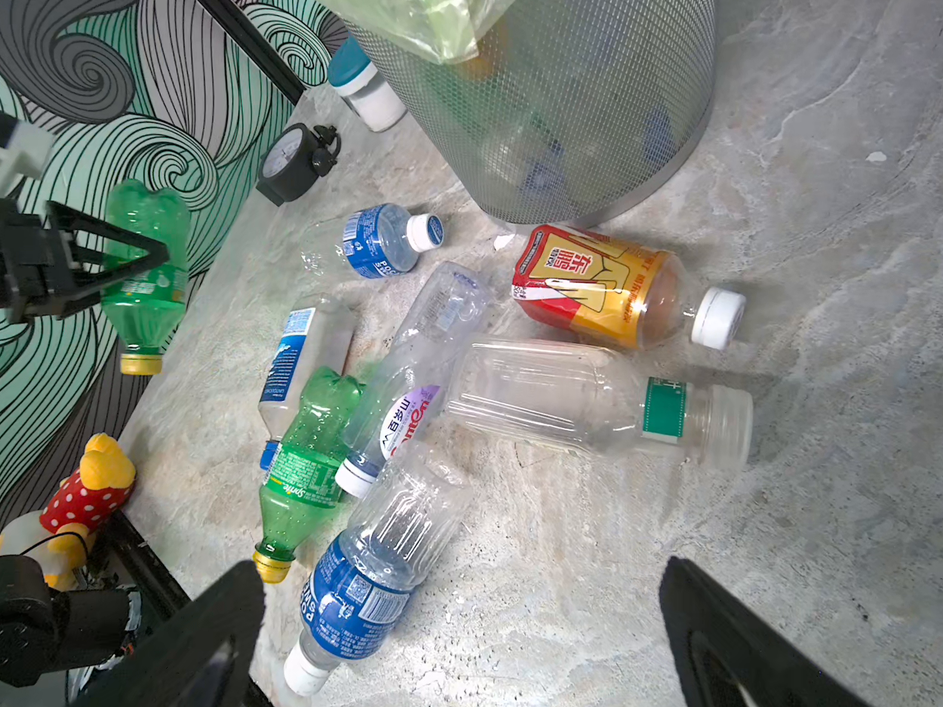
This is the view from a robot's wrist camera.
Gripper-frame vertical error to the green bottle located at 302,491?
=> down: 14.1 cm
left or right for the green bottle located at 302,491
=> left
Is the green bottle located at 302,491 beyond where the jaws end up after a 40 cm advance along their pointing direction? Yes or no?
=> no
